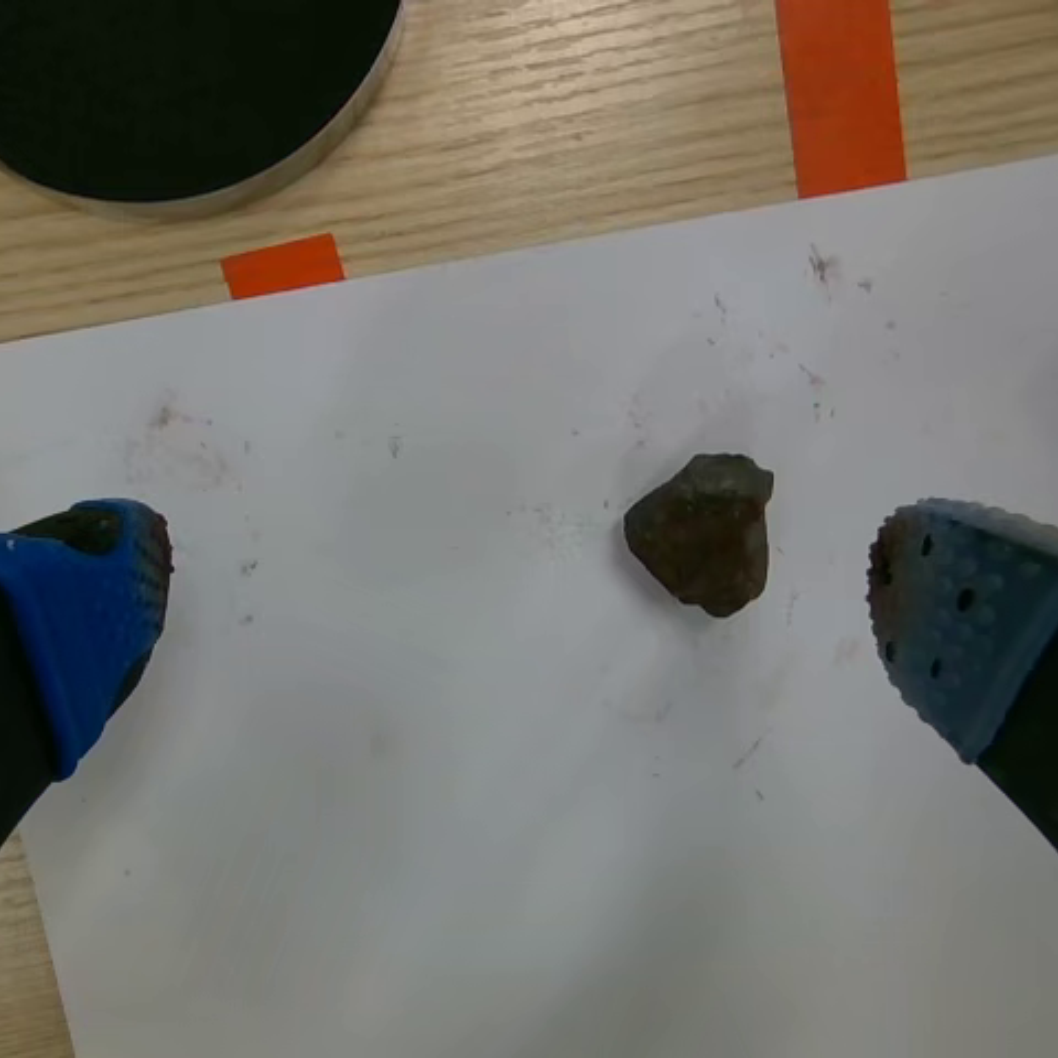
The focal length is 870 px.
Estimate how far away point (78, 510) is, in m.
0.100
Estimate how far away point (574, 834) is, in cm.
16.6
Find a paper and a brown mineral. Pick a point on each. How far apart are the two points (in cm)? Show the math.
Paper: pixel (463, 884), depth ~ 16.6 cm
Brown mineral: pixel (704, 532), depth ~ 14.3 cm
Difference across the image ~ 7.8 cm
Depth difference = 16.6 - 14.3 = 2.3 cm
Straight-line distance = sqrt(difference across the image**2 + depth difference**2) = sqrt(7.8**2 + 2.3**2) = 8.1 cm
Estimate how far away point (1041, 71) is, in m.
0.154
